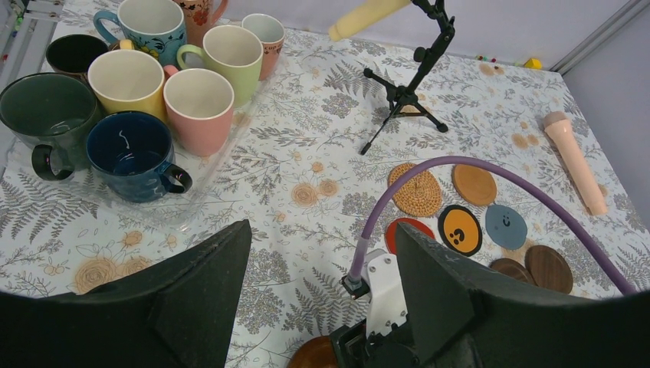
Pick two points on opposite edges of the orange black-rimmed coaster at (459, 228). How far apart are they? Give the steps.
Real size: about 8.5 cm
Edges: (442, 212), (479, 249)
Size in pixels = sqrt((479 - 442)^2 + (249 - 212)^2) = 52 px
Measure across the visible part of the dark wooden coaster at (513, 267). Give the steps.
Real size: about 6.8 cm
Edges: (495, 261), (532, 277)
Size in pixels = sqrt((532 - 495)^2 + (277 - 261)^2) = 40 px
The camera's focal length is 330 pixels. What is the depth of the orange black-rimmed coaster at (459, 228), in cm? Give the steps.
Distance = focal length * real size / size in pixels = 330 * 8.5 / 52 = 53.9 cm
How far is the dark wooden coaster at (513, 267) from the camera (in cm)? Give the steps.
Distance = focal length * real size / size in pixels = 330 * 6.8 / 40 = 56.1 cm
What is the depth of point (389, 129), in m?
0.61
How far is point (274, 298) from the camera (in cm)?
42.2
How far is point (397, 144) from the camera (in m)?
0.60
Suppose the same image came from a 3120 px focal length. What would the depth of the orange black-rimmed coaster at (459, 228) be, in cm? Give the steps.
Distance = focal length * real size / size in pixels = 3120 * 8.5 / 52 = 510.0 cm
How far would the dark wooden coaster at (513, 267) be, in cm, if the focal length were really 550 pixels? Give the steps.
Distance = focal length * real size / size in pixels = 550 * 6.8 / 40 = 93.5 cm
